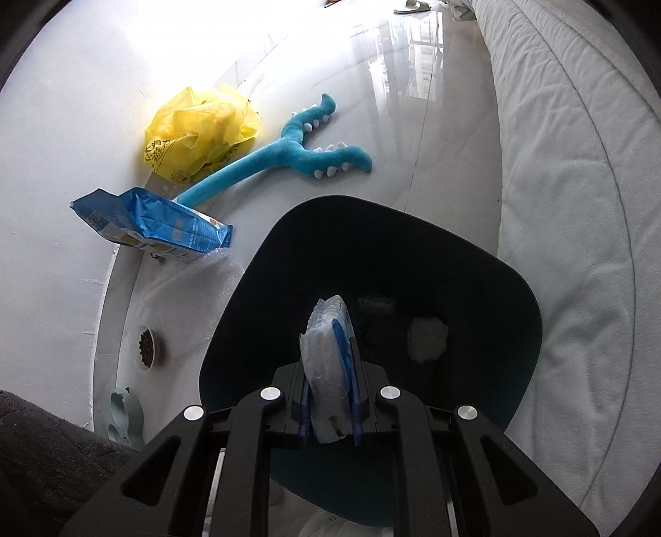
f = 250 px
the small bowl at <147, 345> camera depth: 54 centimeters
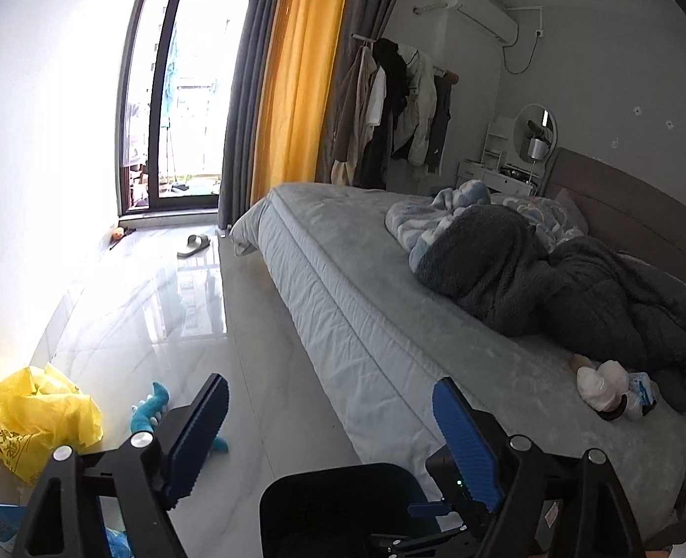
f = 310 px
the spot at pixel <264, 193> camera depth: 178 centimeters
